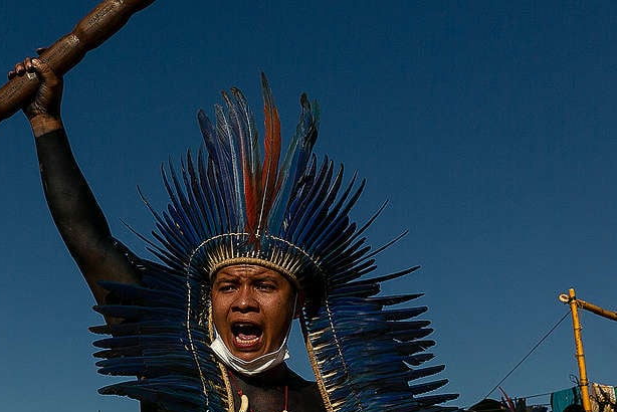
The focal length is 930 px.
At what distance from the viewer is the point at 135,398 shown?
2.41m

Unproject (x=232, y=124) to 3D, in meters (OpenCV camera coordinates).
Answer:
(-0.24, -0.25, 2.88)

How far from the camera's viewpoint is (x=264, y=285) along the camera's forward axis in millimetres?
2706

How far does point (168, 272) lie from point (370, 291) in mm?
636

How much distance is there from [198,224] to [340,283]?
19.1 inches

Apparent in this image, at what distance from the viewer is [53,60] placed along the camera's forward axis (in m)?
2.74

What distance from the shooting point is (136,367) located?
246cm

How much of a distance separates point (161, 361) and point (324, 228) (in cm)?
67

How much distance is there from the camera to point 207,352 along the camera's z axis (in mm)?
2615

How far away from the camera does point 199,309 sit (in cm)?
271

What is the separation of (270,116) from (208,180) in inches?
10.9

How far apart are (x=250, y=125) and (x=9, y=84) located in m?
0.74

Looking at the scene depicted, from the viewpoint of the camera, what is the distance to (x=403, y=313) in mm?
2898

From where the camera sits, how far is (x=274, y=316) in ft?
8.80

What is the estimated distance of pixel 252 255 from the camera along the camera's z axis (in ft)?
8.90

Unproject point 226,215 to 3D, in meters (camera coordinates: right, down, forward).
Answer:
(-0.24, 0.03, 2.76)

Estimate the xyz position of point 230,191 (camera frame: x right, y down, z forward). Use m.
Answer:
(-0.23, -0.04, 2.79)

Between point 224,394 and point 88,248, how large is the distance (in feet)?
1.86
